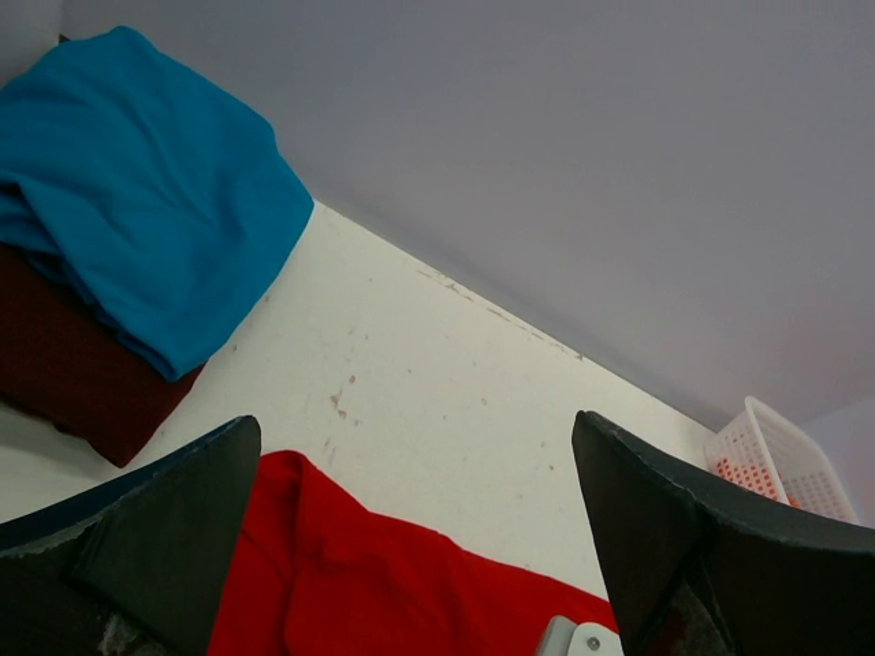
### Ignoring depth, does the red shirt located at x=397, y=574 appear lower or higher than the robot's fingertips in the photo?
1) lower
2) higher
1

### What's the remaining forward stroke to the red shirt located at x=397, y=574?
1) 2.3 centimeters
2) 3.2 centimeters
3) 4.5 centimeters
3

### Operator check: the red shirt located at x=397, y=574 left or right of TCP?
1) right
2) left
2

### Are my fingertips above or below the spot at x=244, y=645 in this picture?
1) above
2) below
1

